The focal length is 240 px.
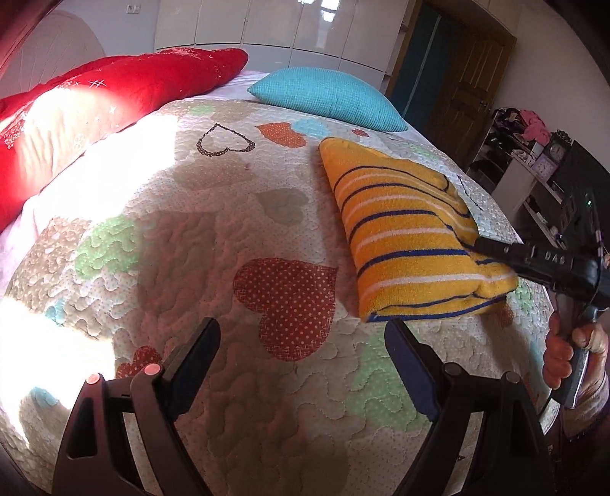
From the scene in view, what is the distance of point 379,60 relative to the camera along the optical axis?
4.790 ft

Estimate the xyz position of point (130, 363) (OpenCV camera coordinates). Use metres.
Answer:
(-0.121, 0.075, 0.117)

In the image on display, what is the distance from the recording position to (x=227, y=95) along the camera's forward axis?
0.647m

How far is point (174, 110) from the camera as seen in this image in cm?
42.0

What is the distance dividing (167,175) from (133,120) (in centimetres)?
29.9

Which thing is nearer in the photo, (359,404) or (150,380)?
(150,380)

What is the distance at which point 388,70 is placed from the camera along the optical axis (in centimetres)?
189.5

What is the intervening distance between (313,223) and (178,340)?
0.178 metres

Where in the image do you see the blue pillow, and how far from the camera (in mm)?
(328,97), 495 mm

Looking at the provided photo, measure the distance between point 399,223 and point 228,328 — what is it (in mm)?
158

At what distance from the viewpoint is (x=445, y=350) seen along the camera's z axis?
0.581ft

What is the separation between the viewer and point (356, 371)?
15.4cm

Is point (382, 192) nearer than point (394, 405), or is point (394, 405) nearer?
point (394, 405)

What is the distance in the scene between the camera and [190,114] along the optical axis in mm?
411

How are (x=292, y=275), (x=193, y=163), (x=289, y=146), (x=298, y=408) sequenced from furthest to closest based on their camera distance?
(x=289, y=146) → (x=193, y=163) → (x=292, y=275) → (x=298, y=408)

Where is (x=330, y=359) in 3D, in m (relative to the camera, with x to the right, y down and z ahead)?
(0.020, 0.076, 0.158)

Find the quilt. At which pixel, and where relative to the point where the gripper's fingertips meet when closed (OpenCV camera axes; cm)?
(214,244), offset (-8.4, -4.5, 7.9)

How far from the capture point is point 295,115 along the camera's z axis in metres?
0.484

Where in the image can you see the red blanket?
(114, 103)

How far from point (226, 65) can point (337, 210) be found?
0.867 meters
